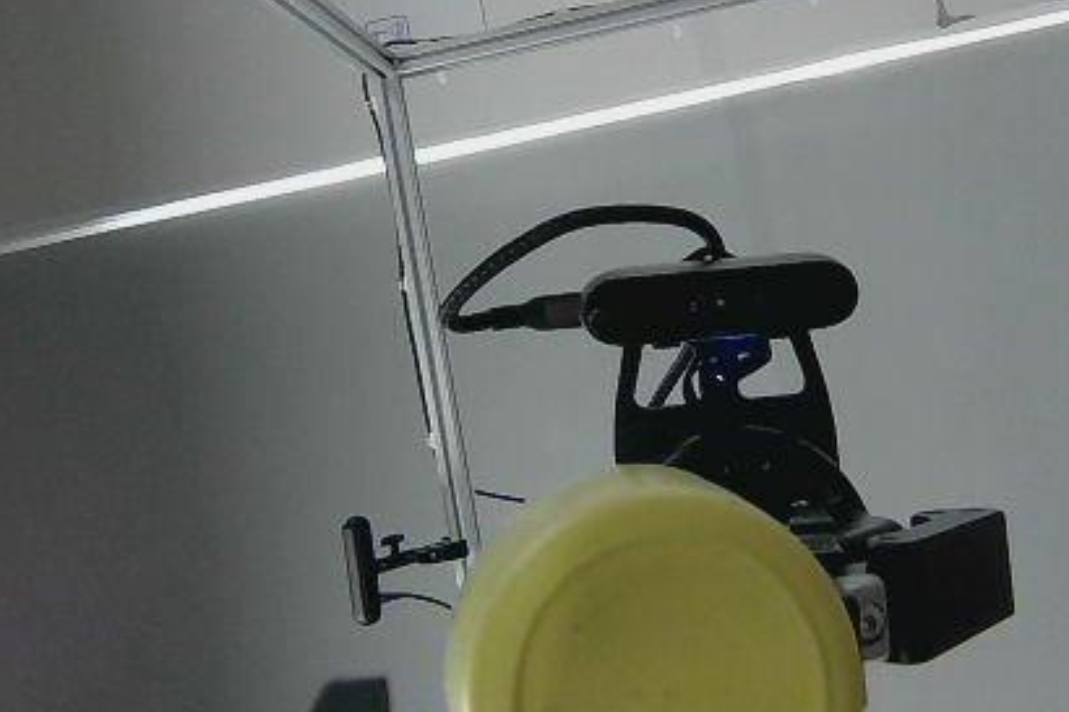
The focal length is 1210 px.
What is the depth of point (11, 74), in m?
2.858
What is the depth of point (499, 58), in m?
1.551
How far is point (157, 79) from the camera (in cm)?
279.6
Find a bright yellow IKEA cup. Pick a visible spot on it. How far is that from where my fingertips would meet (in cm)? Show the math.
Where the fingertips would meet: pixel (756, 700), depth ≈ 16.0 cm
Bright yellow IKEA cup: pixel (658, 679), depth ≈ 20.1 cm
Ahead = object depth − fingertip depth = 20.1 − 16.0 = 4.1 cm
Right of the fingertips ≈ -1.3 cm
Down from the fingertips ≈ 1.1 cm
Distance = √(ahead² + right² + down²) = √(4.1² + (-1.3)² + 1.1²) = 4.4 cm
